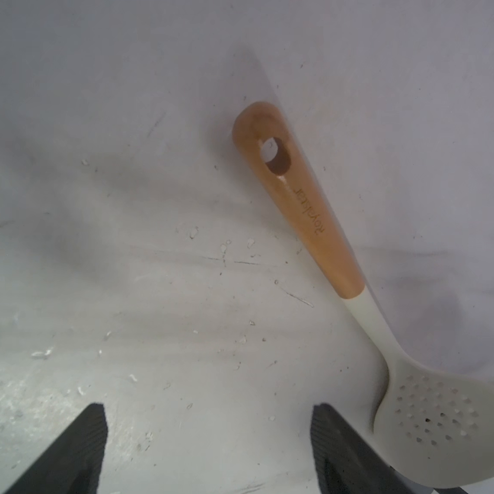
**Question:** left shift needed to align gripper with the wooden handle at (287, 179)?
**Answer:** no

**Question:** Looking at the image, is the cream perforated utensil at (448, 429) situated on the gripper's left or right?
**Answer:** right

**Question:** If the hand keeps moving straight where it points, how far until the fingertips are level with the wooden handle at (287, 179)? Roughly is fine.
**Answer:** 67 mm

**Question:** Determine if the end effector, advanced 40 mm along its pointing direction, would still be short of the cream perforated utensil at (448, 429).
**Answer:** yes

